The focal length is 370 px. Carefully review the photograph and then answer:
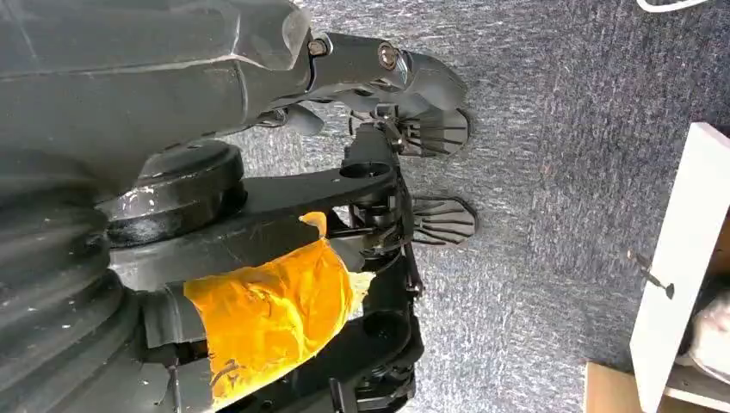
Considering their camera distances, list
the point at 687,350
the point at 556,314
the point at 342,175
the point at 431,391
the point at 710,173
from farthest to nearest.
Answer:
1. the point at 431,391
2. the point at 556,314
3. the point at 687,350
4. the point at 710,173
5. the point at 342,175

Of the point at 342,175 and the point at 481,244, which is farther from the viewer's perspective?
the point at 481,244

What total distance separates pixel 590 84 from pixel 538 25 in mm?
122

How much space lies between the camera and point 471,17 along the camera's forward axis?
610 mm

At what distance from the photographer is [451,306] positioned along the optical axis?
0.876 metres

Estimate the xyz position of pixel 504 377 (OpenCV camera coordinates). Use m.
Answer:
(0.326, 0.411, 0.890)

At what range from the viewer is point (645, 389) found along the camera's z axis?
58.7 cm

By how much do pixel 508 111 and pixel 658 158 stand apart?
23.6 cm

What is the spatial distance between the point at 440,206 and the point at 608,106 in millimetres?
337

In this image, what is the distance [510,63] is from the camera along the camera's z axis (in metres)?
0.607

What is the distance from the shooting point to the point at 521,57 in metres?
0.595

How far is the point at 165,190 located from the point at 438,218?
615 mm

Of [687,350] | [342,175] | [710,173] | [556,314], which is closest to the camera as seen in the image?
[342,175]

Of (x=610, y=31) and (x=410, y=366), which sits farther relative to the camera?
(x=610, y=31)

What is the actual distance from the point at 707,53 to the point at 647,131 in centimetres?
11.4

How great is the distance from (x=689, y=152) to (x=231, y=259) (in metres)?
0.622

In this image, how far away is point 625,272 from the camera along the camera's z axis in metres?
0.651

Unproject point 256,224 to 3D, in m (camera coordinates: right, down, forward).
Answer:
(-0.080, 0.011, 0.256)

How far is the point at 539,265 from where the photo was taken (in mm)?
724

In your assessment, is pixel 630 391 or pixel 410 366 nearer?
pixel 410 366

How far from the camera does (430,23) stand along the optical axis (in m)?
0.645

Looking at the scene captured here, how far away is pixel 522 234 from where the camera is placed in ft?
2.347

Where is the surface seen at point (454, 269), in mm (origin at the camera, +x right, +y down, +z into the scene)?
(187, 138, 828)
